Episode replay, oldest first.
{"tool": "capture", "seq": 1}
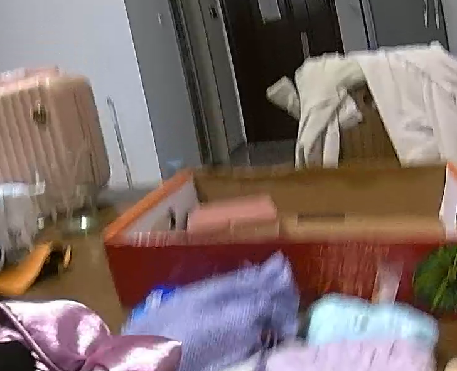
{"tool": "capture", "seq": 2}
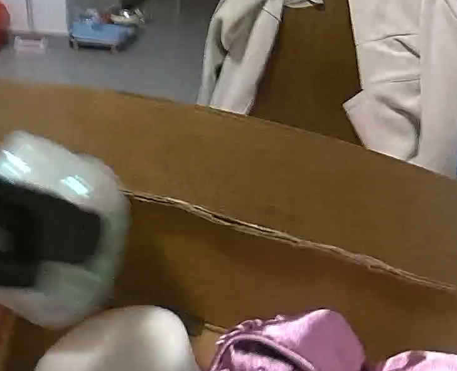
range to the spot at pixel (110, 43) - 2443 millimetres
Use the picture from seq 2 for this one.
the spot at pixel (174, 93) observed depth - 2162 millimetres
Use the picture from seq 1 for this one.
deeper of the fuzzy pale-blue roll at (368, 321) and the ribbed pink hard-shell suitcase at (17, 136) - The ribbed pink hard-shell suitcase
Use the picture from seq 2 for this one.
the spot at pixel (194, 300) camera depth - 209 millimetres
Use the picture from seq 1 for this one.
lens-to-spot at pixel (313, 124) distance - 1240 millimetres
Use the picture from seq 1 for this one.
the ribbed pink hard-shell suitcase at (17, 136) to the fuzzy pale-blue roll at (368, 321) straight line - 613 millimetres
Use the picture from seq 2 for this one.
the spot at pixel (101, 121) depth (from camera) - 371 millimetres
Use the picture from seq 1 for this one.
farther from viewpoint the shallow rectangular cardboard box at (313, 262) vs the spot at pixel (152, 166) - The spot at pixel (152, 166)
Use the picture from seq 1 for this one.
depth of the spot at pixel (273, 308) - 299 millimetres
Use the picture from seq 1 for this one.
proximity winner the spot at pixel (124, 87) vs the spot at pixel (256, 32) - The spot at pixel (124, 87)
